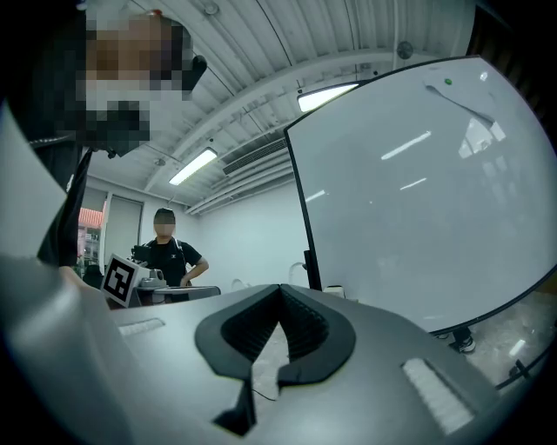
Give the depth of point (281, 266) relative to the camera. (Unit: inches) About 92.7in from the camera.
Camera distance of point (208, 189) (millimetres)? That's 2792mm.
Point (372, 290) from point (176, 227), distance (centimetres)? Looks like 384.3cm.
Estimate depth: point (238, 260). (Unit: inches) 106.7in from the camera.
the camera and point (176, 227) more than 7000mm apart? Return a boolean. false
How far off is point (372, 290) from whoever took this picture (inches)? Its depth is about 11.9in.
